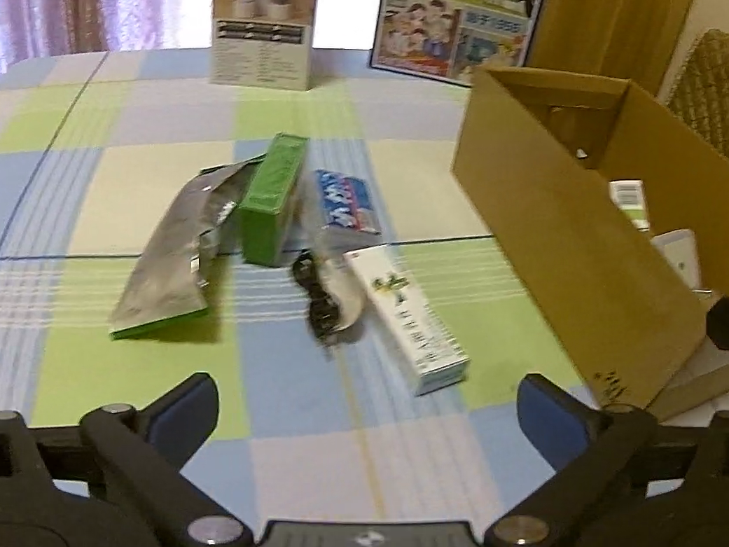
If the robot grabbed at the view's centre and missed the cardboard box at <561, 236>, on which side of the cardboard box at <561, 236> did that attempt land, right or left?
left
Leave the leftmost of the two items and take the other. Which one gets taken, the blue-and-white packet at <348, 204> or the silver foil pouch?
the blue-and-white packet
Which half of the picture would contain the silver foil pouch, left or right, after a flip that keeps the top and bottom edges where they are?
right
